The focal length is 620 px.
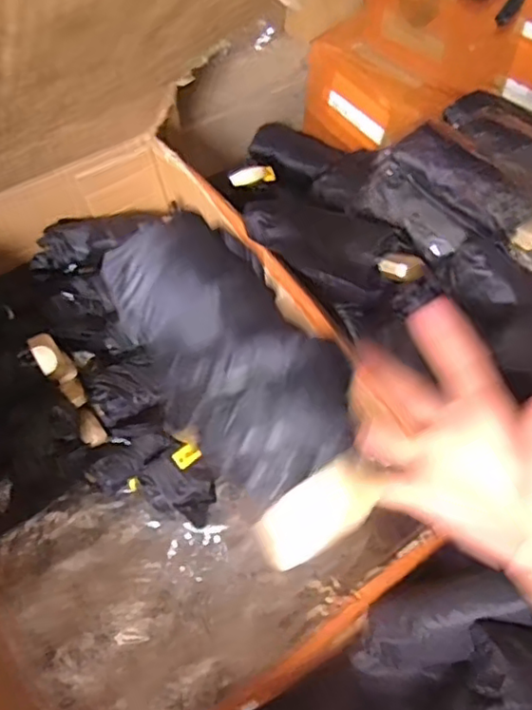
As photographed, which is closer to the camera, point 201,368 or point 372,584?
point 201,368

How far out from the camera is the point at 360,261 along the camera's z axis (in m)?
0.544

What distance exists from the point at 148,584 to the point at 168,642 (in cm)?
6.5

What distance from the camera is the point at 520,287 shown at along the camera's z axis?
1.761ft

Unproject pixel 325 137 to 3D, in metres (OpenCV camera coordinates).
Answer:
(0.081, -0.300, 0.875)

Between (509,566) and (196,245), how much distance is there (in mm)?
254

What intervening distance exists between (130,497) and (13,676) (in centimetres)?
20.8

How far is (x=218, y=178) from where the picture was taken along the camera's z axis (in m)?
0.750

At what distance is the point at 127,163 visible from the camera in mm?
733

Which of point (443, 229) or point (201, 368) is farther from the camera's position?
point (443, 229)

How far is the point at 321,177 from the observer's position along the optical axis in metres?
0.688

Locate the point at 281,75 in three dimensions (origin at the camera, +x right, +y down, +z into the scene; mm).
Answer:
(25, -455, 1036)

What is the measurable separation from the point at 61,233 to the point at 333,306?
0.329 metres

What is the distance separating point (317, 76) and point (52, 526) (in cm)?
64.5

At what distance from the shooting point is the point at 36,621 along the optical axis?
1.907 ft

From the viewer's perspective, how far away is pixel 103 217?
768 mm

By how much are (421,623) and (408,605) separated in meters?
0.037

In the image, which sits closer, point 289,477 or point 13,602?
point 289,477

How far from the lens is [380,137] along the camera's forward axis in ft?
2.606

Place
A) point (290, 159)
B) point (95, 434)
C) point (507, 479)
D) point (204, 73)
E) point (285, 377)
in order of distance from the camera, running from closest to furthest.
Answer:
point (285, 377)
point (507, 479)
point (95, 434)
point (290, 159)
point (204, 73)

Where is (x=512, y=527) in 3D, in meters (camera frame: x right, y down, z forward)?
(0.140, 0.098, 0.353)

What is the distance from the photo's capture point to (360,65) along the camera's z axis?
0.785 meters

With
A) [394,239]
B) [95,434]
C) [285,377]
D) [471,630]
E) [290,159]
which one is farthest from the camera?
[290,159]
